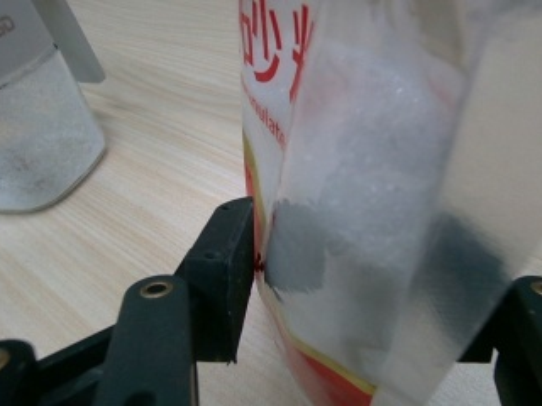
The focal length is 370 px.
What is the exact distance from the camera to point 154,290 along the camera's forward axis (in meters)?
0.07

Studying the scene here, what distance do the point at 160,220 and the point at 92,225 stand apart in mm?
35

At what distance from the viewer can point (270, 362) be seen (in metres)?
0.14

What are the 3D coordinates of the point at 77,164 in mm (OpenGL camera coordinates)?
(-108, 21, -213)

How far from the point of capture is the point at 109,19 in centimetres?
41.3

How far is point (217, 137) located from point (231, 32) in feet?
0.56

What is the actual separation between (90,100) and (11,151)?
0.12 m

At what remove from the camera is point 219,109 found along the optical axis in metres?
0.26

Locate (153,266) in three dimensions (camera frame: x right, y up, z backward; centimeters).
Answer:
(-5.3, -2.9, -17.2)

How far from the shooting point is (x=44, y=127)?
192mm

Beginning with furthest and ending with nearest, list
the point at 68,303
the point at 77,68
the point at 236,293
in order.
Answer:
the point at 77,68
the point at 68,303
the point at 236,293

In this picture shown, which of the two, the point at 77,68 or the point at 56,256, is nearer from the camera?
the point at 56,256

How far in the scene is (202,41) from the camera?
0.35m

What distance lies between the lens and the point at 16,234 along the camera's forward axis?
197 millimetres

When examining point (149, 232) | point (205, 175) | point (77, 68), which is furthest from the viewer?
point (77, 68)

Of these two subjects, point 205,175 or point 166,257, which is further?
point 205,175

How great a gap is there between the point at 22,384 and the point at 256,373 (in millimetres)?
91

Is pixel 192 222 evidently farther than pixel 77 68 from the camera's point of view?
No

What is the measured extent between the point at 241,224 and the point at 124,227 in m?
0.12

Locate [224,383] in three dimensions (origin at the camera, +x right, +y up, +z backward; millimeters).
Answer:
(-16, -64, -132)

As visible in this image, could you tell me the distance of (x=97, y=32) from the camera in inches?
15.30

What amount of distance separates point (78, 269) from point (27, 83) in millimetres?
90

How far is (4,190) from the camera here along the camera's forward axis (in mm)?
194
